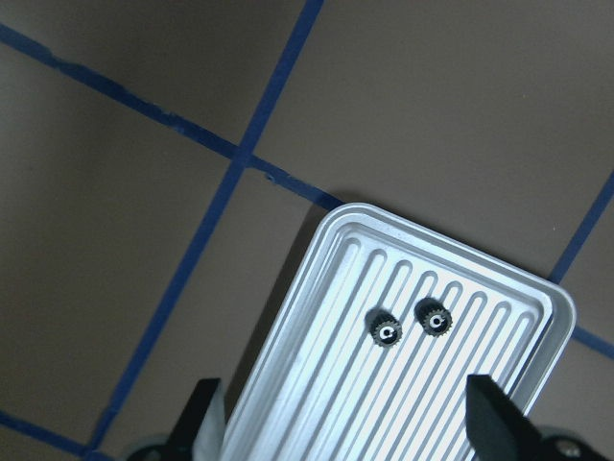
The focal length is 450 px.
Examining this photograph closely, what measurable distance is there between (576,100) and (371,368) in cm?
23.0

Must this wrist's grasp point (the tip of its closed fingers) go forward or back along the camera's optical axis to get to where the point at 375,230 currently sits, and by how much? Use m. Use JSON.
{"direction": "forward", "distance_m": 0.142}

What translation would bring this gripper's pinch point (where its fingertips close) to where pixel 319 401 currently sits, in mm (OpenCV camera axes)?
(-4, 65, 160)

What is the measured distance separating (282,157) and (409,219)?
0.314ft

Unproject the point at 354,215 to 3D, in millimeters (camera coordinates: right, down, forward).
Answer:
(30, -10, 298)

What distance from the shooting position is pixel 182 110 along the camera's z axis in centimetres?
28.2

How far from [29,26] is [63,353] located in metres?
0.21

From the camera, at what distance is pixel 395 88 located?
0.29m

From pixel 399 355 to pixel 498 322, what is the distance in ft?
0.24

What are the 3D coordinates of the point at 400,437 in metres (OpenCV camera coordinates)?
(0.067, 0.152, 0.328)

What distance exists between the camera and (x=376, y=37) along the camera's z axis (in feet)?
0.93

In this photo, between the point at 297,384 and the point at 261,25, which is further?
the point at 297,384

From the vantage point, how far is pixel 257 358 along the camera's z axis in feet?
1.01

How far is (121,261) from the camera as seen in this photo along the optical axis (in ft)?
0.97

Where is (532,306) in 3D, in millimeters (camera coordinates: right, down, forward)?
(160, 55, 319)

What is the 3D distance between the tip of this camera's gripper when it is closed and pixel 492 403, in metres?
0.05

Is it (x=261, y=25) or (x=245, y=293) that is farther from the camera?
(x=245, y=293)

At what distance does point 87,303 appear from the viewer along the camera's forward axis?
0.982 ft

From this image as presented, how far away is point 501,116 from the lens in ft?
0.97

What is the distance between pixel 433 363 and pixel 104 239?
24.3cm

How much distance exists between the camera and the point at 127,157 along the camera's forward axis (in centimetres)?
28.5

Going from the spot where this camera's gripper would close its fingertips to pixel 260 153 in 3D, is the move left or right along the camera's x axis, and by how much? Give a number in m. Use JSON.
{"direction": "left", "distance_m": 0.043}

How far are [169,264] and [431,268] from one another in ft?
0.59

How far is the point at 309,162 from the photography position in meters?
0.29
